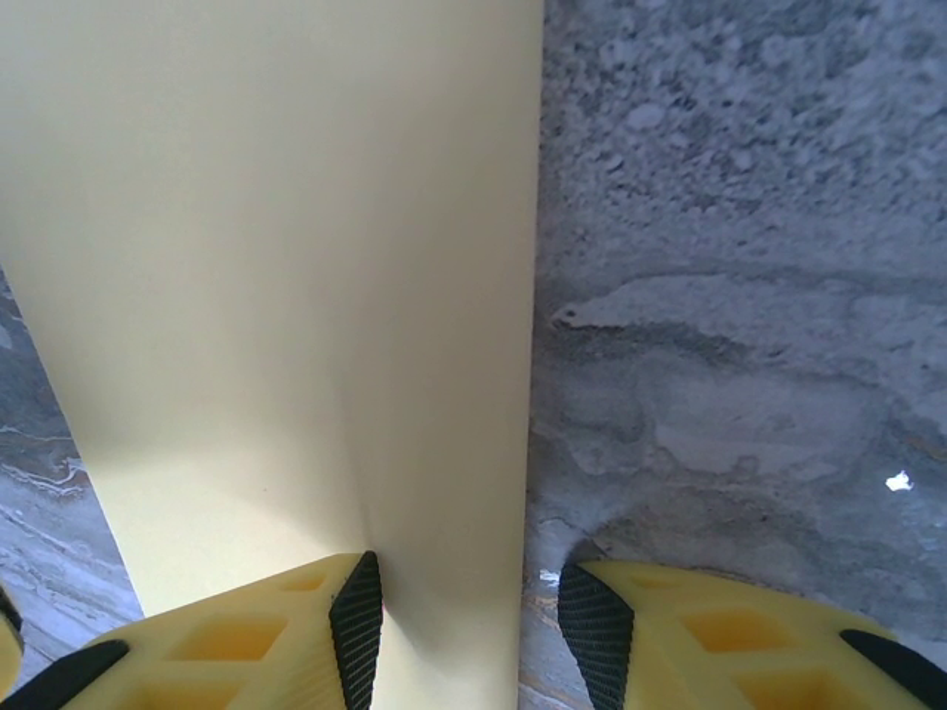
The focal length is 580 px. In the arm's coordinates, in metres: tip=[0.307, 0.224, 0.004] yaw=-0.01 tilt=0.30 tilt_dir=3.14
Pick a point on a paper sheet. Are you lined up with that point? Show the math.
Paper sheet: at (268, 203)
Spot straight below the gripper: (481, 574)
Gap right in the image: about -0.028 m
Gap up in the image: about 0.059 m
Image right, in the arm's axes = (cos(yaw), sin(yaw)) = (cos(-0.01), sin(-0.01)) = (1.000, -0.010)
Image up, in the arm's axes = (-sin(yaw), cos(yaw)) = (0.010, 1.000)
Move = gap right * image right + gap up * image up = -0.028 * (1.000, -0.010) + 0.059 * (0.010, 1.000) = (-0.027, 0.059) m
Goal = tip + move = (0.307, 0.224) + (-0.027, 0.059) = (0.280, 0.283) m
Distance to move = sqrt((-0.027)^2 + 0.059^2) = 0.065 m
Lined up (within 0.02 m)? 0.065 >= 0.02, so no
